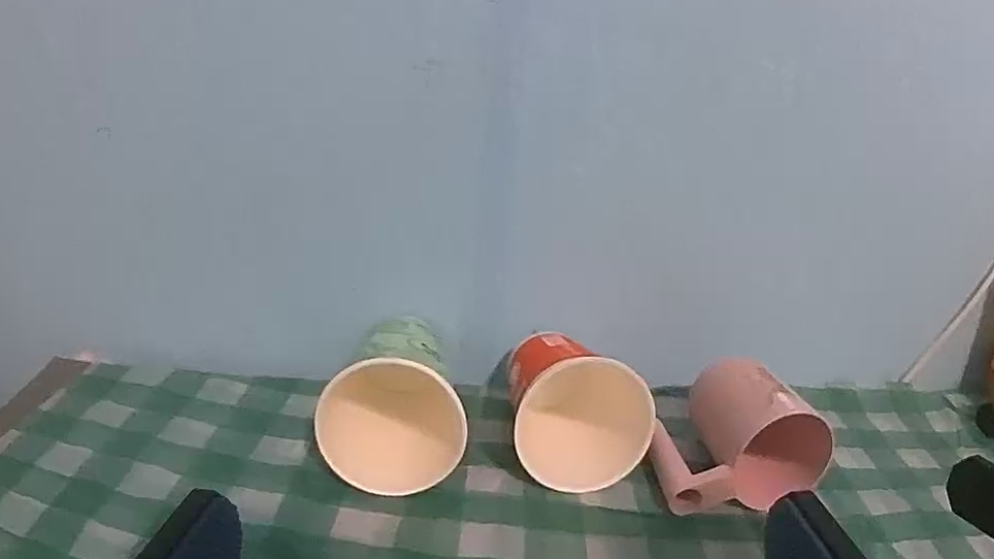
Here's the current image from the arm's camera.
With the orange paper cup near column 586, row 412 as the reference, the green paper cup near column 391, row 425 lies to the left in the picture.
For it to be horizontally centred in the picture, the pink mug near column 792, row 449 would have to travel to the left.
